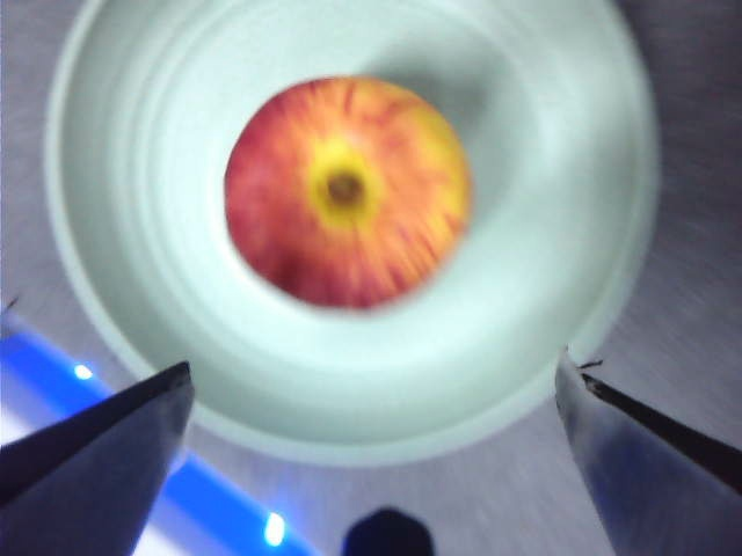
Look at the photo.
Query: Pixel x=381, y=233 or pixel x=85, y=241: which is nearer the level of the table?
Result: It's pixel x=85, y=241.
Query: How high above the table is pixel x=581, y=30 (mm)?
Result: It's 15 mm up.
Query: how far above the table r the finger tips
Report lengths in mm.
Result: I'd estimate 80 mm.
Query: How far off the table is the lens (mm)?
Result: The camera is at 201 mm.
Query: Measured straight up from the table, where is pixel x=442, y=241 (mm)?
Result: It's 64 mm up.
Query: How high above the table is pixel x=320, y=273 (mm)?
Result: Its height is 69 mm.
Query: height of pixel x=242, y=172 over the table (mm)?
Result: Its height is 66 mm.
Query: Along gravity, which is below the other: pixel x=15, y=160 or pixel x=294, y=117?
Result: Pixel x=15, y=160 is lower.
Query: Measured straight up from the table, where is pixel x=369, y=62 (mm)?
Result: Its height is 0 mm.
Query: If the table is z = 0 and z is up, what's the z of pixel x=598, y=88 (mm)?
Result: It's 17 mm up.
